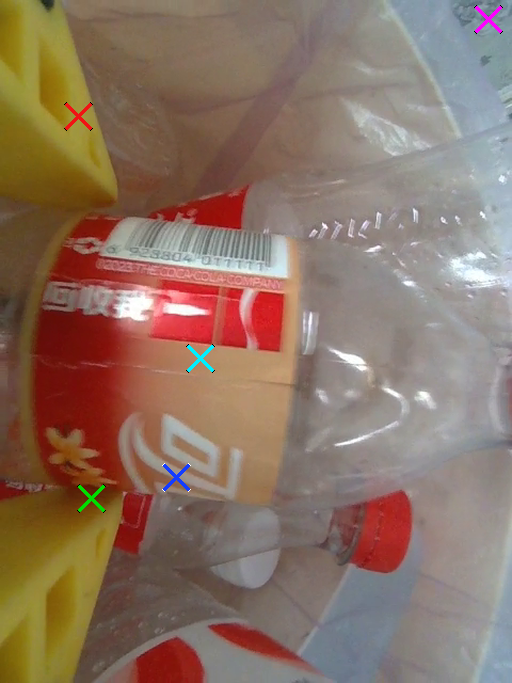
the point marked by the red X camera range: 72 millimeters
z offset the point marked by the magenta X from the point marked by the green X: 365 millimeters
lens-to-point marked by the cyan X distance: 72 millimeters
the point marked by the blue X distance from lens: 83 millimeters
